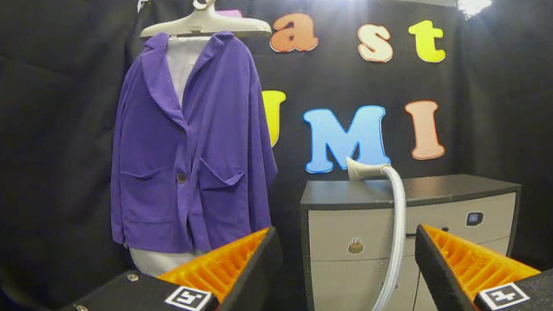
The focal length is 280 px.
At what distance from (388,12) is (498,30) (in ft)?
1.896

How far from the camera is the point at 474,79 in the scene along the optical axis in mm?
1000

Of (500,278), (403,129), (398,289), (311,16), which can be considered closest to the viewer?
(500,278)

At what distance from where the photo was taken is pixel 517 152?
773mm

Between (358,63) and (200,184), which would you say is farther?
(358,63)

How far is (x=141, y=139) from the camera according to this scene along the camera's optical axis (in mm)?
630

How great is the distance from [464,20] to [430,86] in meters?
0.506

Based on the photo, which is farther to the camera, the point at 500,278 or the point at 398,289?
the point at 398,289

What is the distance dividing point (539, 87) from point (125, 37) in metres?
1.883

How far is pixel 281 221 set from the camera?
1.154m

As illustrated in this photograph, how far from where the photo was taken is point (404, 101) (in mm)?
1116

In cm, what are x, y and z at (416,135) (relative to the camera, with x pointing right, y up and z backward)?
(58.4, 8.2, -109.5)

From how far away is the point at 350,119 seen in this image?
115.9 cm

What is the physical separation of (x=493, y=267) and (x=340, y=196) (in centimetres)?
55.4

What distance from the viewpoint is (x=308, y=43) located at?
1.222m

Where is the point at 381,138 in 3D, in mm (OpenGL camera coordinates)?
(434, 75, -1126)

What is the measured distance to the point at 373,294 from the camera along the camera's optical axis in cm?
55.7
